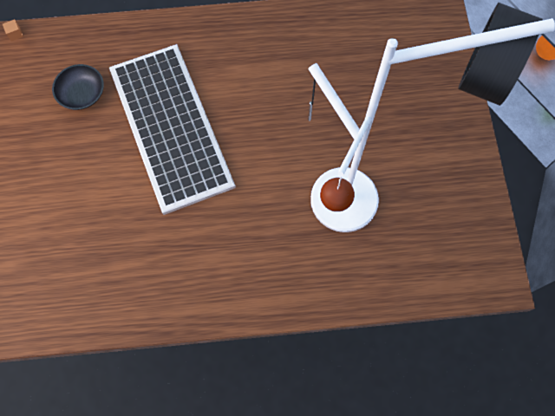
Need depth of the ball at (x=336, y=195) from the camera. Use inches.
29.2 inches
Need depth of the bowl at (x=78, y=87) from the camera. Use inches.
44.0 inches
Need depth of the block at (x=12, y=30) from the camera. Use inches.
44.6 inches
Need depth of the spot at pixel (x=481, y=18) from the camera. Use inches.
76.4 inches
